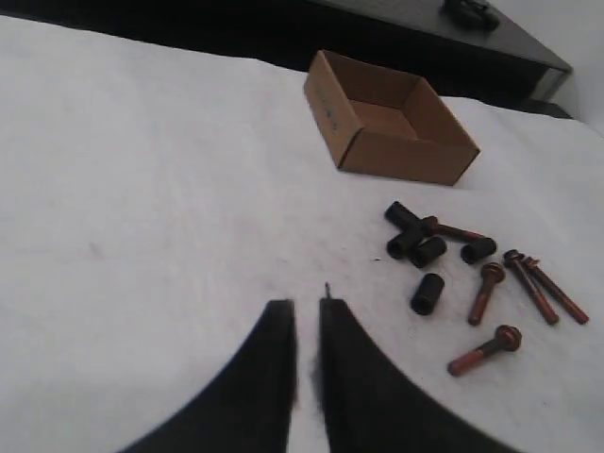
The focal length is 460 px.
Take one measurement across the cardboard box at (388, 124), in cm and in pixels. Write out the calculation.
Real size ≈ 19.1 cm
Edge pixels: (310, 103), (478, 150)
Size in pixels = √((478 − 310)² + (150 − 103)²) = 174 px
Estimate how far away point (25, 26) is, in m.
0.452
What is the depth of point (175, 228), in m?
0.324
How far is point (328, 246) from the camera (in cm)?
37.0
